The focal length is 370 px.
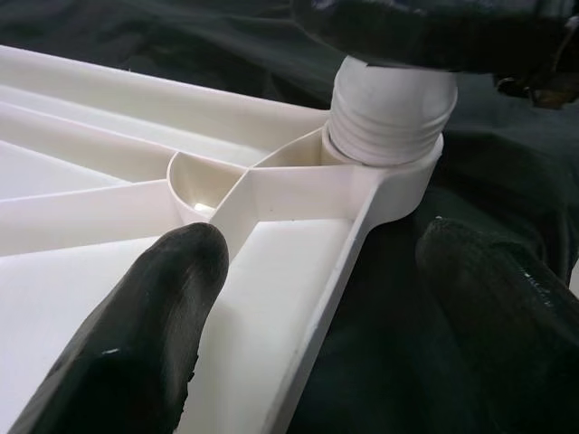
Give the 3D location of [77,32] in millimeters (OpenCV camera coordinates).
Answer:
(-185, -160, 311)

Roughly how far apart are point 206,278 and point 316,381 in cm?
6.0

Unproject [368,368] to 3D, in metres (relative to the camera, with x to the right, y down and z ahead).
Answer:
(0.026, 0.051, 0.122)

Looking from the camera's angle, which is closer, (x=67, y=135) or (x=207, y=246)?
(x=207, y=246)

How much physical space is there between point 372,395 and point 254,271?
0.195ft

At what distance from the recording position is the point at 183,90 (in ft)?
0.66

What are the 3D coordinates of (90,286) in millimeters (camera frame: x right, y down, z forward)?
(-79, 27, 142)

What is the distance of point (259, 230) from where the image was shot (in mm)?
155

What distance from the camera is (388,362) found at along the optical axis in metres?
0.12

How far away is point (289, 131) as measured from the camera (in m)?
0.18

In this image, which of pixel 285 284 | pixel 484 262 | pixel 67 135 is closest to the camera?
pixel 484 262

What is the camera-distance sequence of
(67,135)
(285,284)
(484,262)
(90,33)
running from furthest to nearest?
(90,33), (67,135), (285,284), (484,262)

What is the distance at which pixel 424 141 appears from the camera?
0.14m

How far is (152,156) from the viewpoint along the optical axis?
17.5cm

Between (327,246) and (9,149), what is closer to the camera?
(327,246)

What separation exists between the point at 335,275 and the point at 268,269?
0.104 ft

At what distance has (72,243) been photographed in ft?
0.52

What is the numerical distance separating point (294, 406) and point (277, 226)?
7.3cm

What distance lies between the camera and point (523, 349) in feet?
0.20

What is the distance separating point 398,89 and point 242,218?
0.07 m

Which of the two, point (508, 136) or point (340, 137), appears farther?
point (508, 136)

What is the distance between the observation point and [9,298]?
14.1cm

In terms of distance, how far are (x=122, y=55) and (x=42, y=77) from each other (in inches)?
2.56
